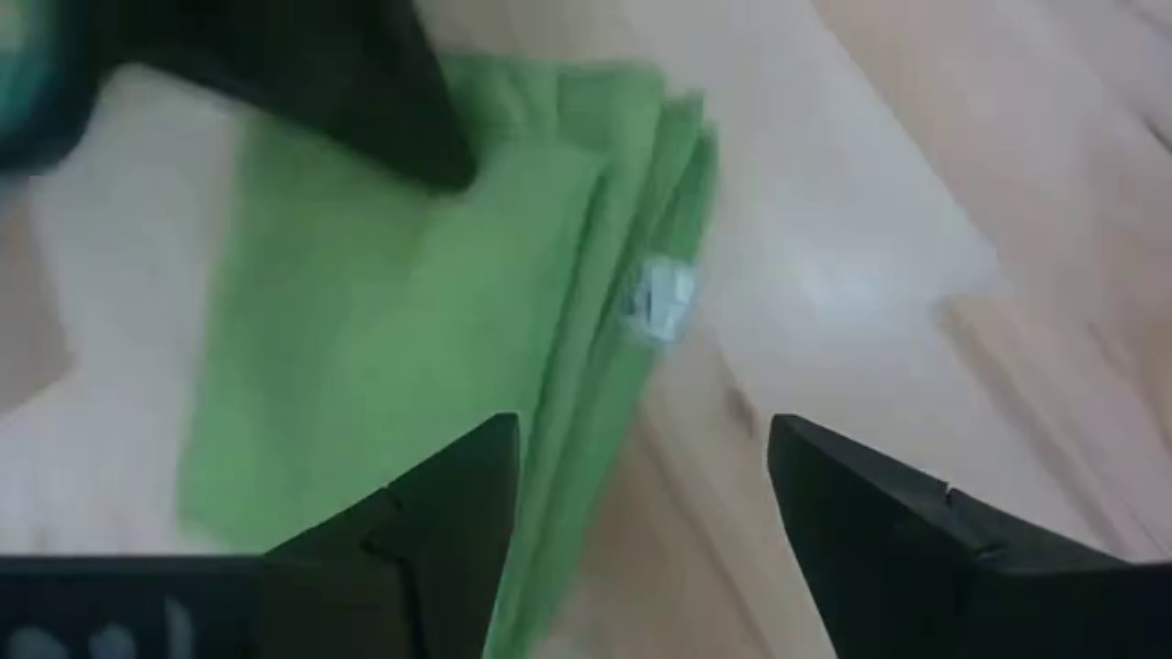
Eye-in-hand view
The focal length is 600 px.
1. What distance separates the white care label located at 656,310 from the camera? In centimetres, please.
It's 16.3 centimetres away.
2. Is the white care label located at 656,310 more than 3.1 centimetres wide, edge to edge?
No.
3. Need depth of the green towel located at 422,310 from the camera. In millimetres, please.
It's roughly 171 millimetres from the lens.
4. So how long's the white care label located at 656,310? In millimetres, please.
23 millimetres or so.
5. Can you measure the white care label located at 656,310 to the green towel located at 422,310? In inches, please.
That's roughly 2.6 inches.
